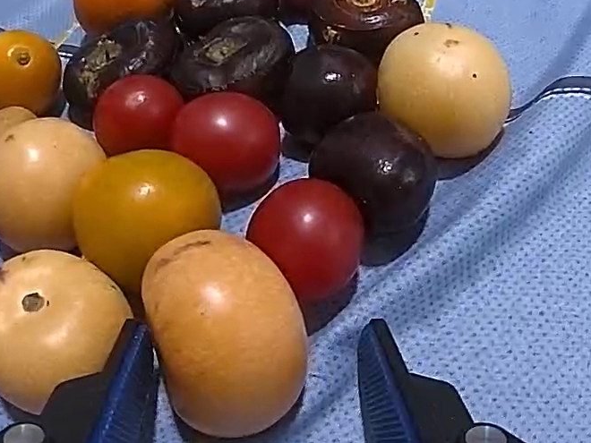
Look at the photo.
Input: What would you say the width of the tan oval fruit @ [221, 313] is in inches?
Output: 1.1
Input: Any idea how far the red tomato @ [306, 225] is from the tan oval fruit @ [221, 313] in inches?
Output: 1.4
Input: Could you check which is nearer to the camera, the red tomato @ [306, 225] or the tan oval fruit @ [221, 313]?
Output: tan oval fruit
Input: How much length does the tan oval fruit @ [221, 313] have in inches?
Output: 1.7
